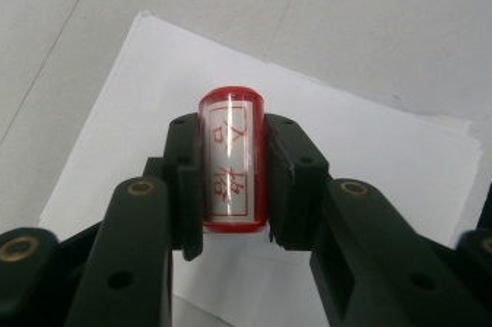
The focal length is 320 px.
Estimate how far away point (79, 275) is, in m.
0.070
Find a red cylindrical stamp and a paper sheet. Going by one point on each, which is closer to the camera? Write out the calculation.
Red cylindrical stamp: pixel (231, 110), depth ≈ 10.3 cm
Paper sheet: pixel (412, 154), depth ≈ 13.1 cm
Comparison: 10.3 < 13.1
Closer to the camera: red cylindrical stamp
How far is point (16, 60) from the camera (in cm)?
14.4
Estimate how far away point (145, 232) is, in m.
0.065
